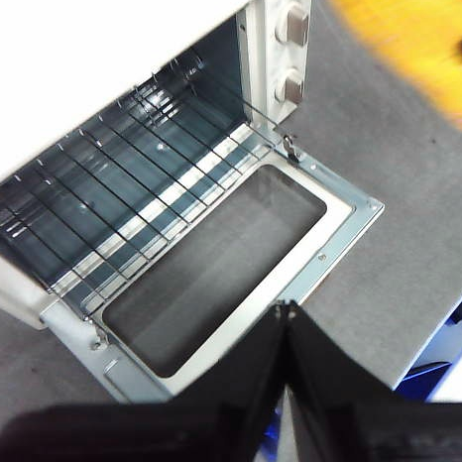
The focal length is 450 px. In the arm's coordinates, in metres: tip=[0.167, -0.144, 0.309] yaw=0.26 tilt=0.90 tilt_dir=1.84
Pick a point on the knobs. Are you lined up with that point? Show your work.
Knobs: at (294, 88)
Spot straight below the gripper: (290, 444)
Offset right in the image ~ 0.008 m
Offset up in the image ~ 0.323 m
Image right, in the arm's axes = (cos(yaw), sin(yaw)) = (cos(0.26), sin(0.26)) = (0.966, 0.257)
Image up, in the arm's axes = (-sin(yaw), cos(yaw)) = (-0.257, 0.966)
Move = offset right * image right + offset up * image up = 0.008 * (0.966, 0.257) + 0.323 * (-0.257, 0.966) = (-0.075, 0.314) m
Goal = tip + move = (0.167, -0.144) + (-0.075, 0.314) = (0.092, 0.170) m
Length of the move = sqrt((-0.075)**2 + 0.314**2) = 0.323 m
Lined up (within 0.02 m)? 0.323 >= 0.02, so no
